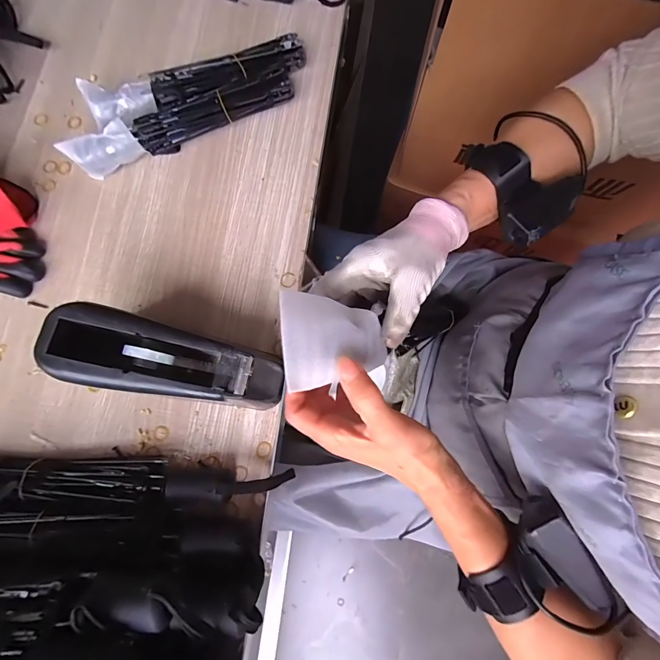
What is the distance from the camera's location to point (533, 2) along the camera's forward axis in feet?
1.056

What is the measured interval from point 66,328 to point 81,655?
0.775 feet

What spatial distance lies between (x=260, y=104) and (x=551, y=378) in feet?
1.442

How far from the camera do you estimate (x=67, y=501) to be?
32.6 centimetres

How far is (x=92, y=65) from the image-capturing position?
0.463 meters

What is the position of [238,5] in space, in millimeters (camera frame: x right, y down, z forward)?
(-129, -457, 476)

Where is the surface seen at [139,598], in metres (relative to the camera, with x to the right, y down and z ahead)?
(-0.140, 0.197, 0.248)

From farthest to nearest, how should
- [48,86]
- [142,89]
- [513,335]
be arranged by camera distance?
[48,86] → [142,89] → [513,335]

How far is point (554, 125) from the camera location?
0.279 metres

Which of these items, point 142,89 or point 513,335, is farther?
point 142,89

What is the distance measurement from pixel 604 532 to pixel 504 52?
1.556 ft

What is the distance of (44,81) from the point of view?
18.06 inches

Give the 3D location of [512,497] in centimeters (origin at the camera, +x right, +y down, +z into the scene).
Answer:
(17.0, 15.6, 31.5)

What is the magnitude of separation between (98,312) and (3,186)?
24.5 centimetres

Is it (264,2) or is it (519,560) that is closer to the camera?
(519,560)

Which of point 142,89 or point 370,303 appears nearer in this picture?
point 370,303

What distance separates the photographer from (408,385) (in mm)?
418

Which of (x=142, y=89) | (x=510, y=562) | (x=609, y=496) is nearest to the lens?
(x=609, y=496)

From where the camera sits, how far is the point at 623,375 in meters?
0.182

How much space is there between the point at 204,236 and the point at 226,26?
31.5cm

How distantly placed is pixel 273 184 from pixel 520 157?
274mm

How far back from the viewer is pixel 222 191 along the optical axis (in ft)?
1.408

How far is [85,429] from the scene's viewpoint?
37.3cm
